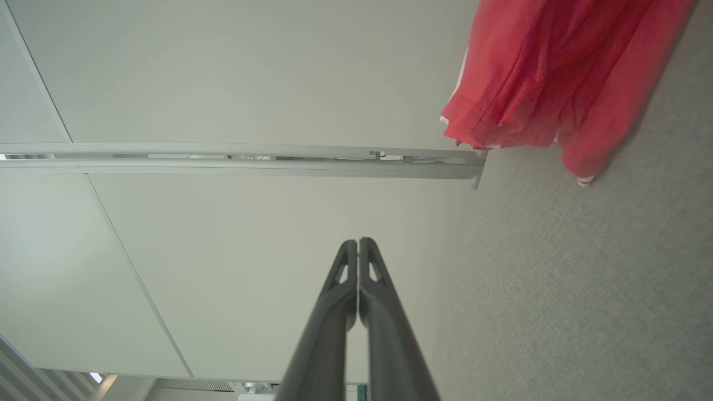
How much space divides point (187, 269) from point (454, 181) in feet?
2.749

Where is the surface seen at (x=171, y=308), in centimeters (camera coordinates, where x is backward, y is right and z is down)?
(-95.3, -65.4, 30.3)

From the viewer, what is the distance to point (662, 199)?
13.6cm

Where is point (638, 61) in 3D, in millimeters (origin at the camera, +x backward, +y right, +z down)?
(-145, 159, -91)

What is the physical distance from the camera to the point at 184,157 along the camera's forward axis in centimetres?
69.0

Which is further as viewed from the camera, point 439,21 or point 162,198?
point 162,198

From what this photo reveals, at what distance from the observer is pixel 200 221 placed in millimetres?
779

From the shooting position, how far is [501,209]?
0.979ft

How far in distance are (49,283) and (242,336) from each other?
27.75 inches

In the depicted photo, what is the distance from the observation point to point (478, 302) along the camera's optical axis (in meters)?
0.339

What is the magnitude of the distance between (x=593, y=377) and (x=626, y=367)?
0.028 m

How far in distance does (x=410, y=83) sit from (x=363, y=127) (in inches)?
5.34

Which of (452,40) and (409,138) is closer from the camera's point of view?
(452,40)

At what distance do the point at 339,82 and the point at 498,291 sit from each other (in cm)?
51.8

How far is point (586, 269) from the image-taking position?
0.595 ft

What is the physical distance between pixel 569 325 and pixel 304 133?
60.6cm

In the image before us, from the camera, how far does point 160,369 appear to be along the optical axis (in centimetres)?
113.7

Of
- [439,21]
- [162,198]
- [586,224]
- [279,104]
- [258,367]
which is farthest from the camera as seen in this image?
[258,367]

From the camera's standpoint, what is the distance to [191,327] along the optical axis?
996 mm

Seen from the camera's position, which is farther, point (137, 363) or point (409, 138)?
point (137, 363)

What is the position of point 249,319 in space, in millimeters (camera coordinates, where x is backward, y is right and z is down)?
(-965, -380, 345)

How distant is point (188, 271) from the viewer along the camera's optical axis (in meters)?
0.867

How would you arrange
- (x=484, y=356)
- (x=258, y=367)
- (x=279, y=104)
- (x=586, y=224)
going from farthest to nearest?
(x=258, y=367) > (x=279, y=104) > (x=484, y=356) > (x=586, y=224)
